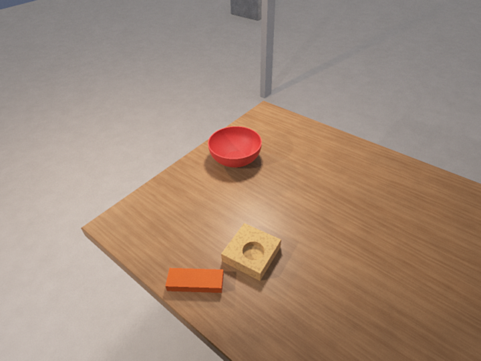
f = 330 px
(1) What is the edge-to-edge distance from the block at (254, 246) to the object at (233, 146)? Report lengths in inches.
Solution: 6.1
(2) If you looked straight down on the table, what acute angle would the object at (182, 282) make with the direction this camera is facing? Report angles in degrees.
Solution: 86
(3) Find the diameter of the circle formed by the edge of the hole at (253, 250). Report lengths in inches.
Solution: 1.5
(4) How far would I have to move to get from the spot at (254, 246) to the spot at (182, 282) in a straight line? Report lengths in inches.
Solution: 5.5
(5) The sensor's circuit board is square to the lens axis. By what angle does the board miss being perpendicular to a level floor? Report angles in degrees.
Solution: 44
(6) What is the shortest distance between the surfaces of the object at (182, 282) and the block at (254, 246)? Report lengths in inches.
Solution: 0.8
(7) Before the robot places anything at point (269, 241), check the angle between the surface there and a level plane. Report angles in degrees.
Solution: 0
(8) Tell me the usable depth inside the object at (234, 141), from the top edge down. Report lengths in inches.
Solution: 2.0
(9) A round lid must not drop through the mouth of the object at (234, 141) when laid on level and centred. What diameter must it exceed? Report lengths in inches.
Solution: 4.7
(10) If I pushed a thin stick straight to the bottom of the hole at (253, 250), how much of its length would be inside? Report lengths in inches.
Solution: 0.4
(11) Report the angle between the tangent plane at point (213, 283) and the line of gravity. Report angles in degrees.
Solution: 90
